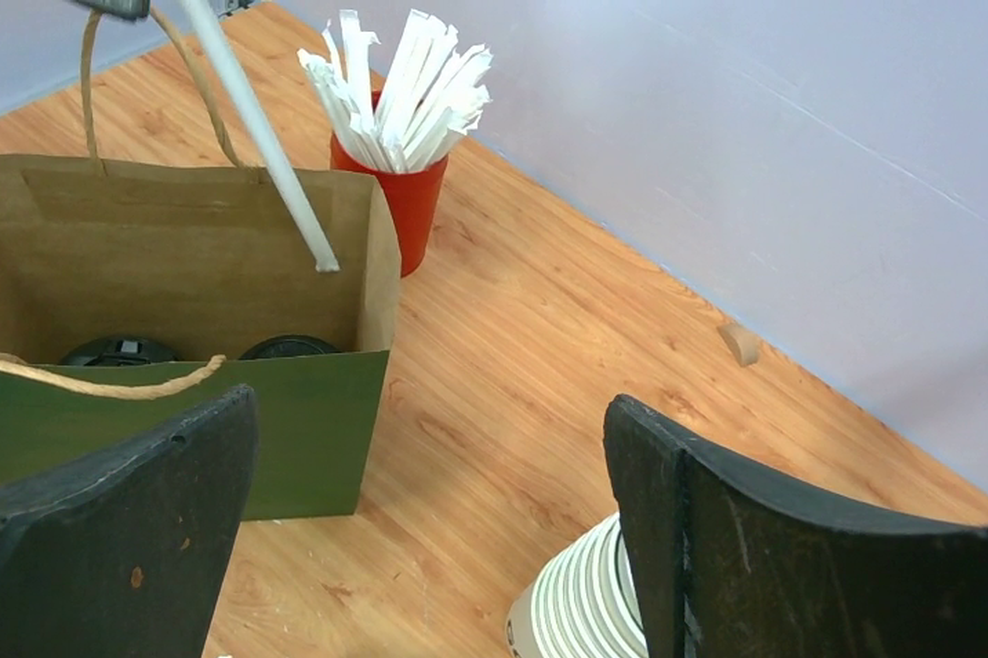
What's nearer the fingertips, the white straw seen at column 217, row 48 or the bag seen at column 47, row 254?
the white straw
